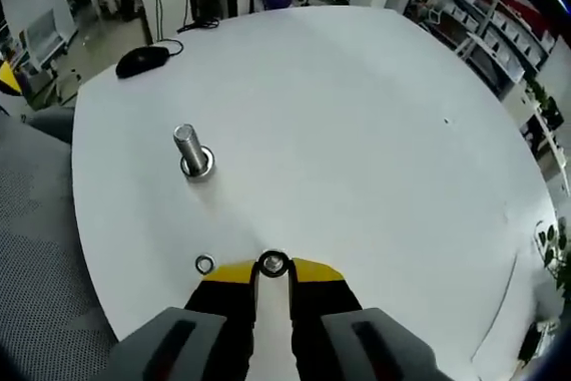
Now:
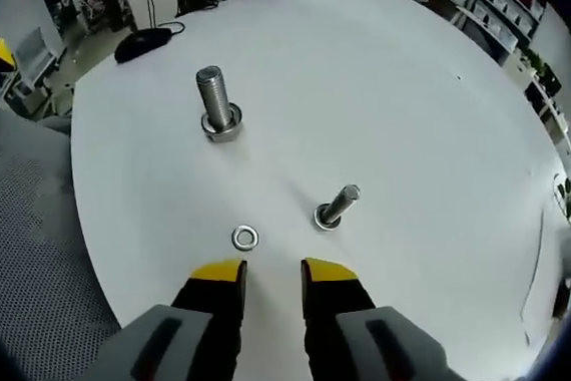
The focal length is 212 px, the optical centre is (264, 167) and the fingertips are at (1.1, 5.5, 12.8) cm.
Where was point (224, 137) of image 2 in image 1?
[199, 179]
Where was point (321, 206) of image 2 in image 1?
[270, 247]
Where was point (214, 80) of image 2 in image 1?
[189, 139]
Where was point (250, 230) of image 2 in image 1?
[211, 258]
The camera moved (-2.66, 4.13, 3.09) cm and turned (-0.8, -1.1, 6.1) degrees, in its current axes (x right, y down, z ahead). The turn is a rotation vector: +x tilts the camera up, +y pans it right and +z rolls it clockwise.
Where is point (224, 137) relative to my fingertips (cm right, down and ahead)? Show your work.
In image 1: (199, 179)
Lens distortion: small
Corrected for the turn = (199, 179) rotated by (0.8, 1.1, -6.1) degrees = (205, 183)
Parallax in y = 183 - 137 = 46 px
Pixels from centre = 183 - 167 = 16 px
Depth = (focal length * move down - pixels from centre * move ahead) / parallax = (212 * 4.13 - 16 * 3.09) / 46 = (875.56 - 49.44) / 46 = 826.12 / 46 = 18.0 cm
Right of the camera = (x - centre x) * depth / focal length = (224 - 264) * 18.0 / 212 = -3.4 cm
Down from the camera = (y - centre y) * depth / focal length = (137 - 167) * 18.0 / 212 = -2.5 cm
From the fingertips = (right, down, depth) - fingertips = (-3.4, -2.5, 18.0) - (1.1, 5.5, 12.8) = (-4.5, -8.0, 5.2) cm
Between the fingers? no
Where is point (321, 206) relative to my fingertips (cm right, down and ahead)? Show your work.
In image 1: (270, 247)
Lens distortion: small
Corrected for the turn = (270, 247) rotated by (0.8, 1.1, -6.1) degrees = (282, 242)
Parallax in x = 282 - 321 = -39 px
Pixels from centre = 282 - 264 = 18 px
Depth = (focal length * move right - pixels from centre * move ahead) / parallax = (212 * (-2.66) - 18 * 3.09) / (-39) = (-563.92 - 55.62) / (-39) = -619.54 / (-39) = 15.9 cm
Right of the camera = (x - centre x) * depth / focal length = (321 - 264) * 15.9 / 212 = 4.3 cm
Down from the camera = (y - centre y) * depth / focal length = (206 - 167) * 15.9 / 212 = 2.9 cm
From the fingertips = (right, down, depth) - fingertips = (4.3, 2.9, 15.9) - (1.1, 5.5, 12.8) = (3.2, -2.6, 3.1) cm
Between the fingers? no
